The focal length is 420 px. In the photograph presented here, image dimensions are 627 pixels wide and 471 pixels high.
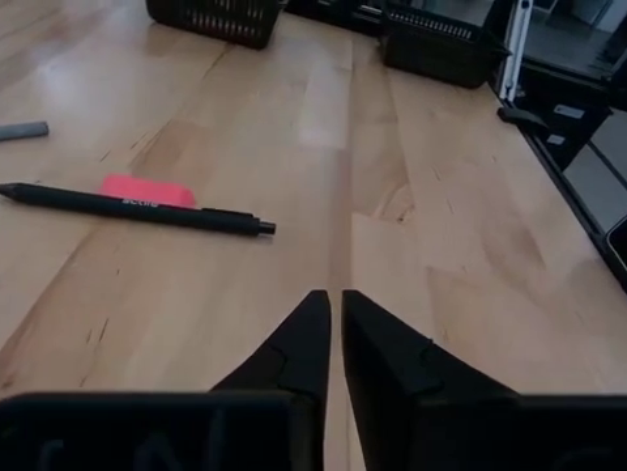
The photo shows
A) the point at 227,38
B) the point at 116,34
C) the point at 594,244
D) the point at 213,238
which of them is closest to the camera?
the point at 213,238

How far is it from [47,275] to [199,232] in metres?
0.076

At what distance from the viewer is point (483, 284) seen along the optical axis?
26.2 cm

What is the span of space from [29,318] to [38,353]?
0.71 inches

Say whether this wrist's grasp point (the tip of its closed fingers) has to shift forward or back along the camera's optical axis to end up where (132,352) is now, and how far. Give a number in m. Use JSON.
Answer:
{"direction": "forward", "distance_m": 0.062}

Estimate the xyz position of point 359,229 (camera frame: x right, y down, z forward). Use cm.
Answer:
(2.9, -0.4, 27.1)

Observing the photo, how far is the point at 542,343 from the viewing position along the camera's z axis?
23.8cm

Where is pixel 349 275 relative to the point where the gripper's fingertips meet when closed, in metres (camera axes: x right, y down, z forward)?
(0.013, 0.002, 0.128)

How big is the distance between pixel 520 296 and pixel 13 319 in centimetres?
26.7

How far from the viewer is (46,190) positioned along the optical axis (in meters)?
0.214

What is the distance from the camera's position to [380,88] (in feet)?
1.532

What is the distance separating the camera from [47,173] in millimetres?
236

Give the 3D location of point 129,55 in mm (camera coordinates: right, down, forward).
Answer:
(-164, -161, 374)

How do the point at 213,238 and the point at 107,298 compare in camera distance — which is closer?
the point at 107,298

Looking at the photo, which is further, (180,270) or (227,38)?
(227,38)

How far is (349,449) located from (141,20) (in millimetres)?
463

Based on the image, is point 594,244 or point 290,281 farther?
point 594,244

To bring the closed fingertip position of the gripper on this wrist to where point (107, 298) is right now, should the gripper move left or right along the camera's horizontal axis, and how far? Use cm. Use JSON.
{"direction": "left", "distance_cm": 10.0}

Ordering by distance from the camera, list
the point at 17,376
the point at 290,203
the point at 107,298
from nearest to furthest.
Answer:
the point at 17,376
the point at 107,298
the point at 290,203

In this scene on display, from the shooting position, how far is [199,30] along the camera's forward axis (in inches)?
17.74

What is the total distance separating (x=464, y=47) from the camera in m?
0.510

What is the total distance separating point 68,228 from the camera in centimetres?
21.0

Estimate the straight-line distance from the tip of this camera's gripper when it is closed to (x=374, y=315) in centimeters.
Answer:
2.2

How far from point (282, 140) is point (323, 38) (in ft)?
0.948

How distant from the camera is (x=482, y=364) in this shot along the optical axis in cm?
21.5

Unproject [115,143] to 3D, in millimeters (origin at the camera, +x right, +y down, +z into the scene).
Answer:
(-129, -60, 272)
